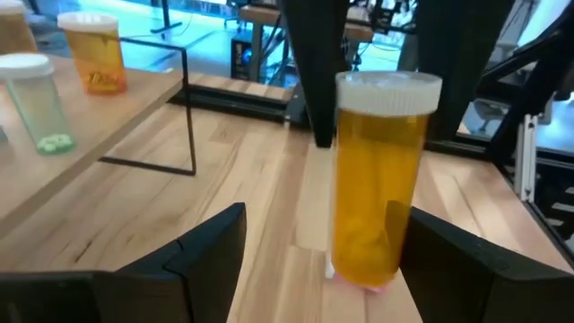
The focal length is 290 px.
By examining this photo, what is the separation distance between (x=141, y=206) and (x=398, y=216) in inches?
14.18

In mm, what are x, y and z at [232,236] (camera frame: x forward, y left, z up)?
(88, 17, -22)

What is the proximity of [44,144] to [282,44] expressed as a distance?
2.881m

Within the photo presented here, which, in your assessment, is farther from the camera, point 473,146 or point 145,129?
point 473,146

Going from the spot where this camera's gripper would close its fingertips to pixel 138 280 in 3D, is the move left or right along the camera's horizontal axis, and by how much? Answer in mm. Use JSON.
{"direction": "left", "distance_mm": 34}

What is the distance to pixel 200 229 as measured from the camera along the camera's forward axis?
3.20 inches

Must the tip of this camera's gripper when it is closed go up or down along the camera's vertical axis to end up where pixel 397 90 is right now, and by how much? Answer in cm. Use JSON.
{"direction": "up", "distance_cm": 3.6}

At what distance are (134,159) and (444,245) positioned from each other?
1.518 feet

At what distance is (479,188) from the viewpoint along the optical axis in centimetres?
49.8

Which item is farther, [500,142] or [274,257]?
[500,142]

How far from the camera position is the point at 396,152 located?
0.072 meters

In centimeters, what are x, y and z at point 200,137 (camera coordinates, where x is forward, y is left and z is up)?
(51.6, 15.9, 4.7)

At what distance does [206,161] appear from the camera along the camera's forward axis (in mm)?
461

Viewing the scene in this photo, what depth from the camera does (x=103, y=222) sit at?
0.339 metres

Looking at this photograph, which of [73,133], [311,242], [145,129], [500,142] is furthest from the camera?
[500,142]

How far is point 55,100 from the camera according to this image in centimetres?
19.2

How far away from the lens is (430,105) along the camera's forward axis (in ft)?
0.223

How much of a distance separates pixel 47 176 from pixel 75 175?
1.7 cm

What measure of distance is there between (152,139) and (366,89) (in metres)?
0.495

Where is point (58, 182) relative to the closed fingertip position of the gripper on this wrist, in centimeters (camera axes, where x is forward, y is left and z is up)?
(7.7, 16.0, 0.7)

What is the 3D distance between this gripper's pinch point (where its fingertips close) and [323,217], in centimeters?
28.9

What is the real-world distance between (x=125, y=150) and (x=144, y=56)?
3.105 metres

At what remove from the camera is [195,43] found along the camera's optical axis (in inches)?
138.05

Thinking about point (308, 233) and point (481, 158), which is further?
point (481, 158)

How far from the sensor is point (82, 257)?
30.0cm

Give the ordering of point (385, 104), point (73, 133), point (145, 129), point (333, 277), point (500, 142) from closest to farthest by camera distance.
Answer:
point (385, 104)
point (73, 133)
point (333, 277)
point (145, 129)
point (500, 142)

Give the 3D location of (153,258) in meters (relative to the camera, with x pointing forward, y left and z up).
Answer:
(0.064, 0.030, -0.021)
